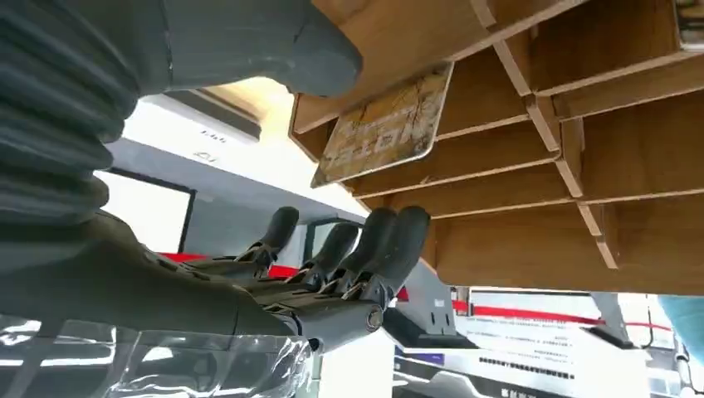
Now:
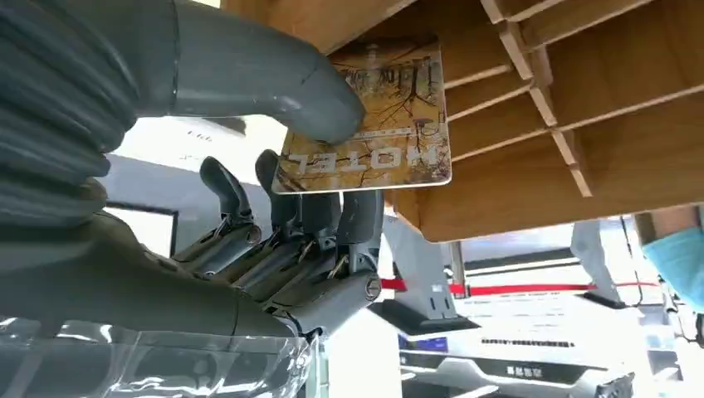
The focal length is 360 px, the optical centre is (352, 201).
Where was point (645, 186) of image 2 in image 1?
[671, 271]
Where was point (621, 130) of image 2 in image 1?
[652, 203]
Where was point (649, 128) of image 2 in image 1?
[685, 207]
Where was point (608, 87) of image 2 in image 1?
[644, 167]
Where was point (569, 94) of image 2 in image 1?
[600, 166]
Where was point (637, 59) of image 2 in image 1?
[681, 142]
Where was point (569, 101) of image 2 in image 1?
[599, 174]
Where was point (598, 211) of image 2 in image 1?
[614, 287]
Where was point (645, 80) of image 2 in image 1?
[687, 168]
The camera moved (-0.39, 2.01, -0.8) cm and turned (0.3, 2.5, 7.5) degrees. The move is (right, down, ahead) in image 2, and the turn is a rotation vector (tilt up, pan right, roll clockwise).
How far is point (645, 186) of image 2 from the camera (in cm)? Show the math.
Same point in image 1: (671, 271)
Lens distortion: small
Corrected for the turn = (671, 271) rotated by (-0.3, -2.5, -7.5) degrees = (650, 231)
Disparity in y = 231 - 186 = 45 px
Pixels from centre = 231 - 201 = 30 px
Depth = (focal length · move down - pixels from centre · move ahead) / disparity = (360 · 2.01 - 30 · (-0.8)) / 45 = (723.6 - (-24)) / 45 = 747.6 / 45 = 16.6 cm
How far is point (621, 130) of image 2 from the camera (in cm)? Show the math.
Same point in image 1: (652, 203)
Lens distortion: small
Corrected for the turn = (652, 203) rotated by (-0.3, -2.5, -7.5) degrees = (624, 168)
Disparity in y = 168 - 130 = 38 px
Pixels from centre = 168 - 201 = -33 px
Depth = (focal length · move down - pixels from centre · move ahead) / disparity = (360 · 2.01 - (-33) · (-0.8)) / 38 = (723.6 - 26.4) / 38 = 697.2 / 38 = 18.3 cm
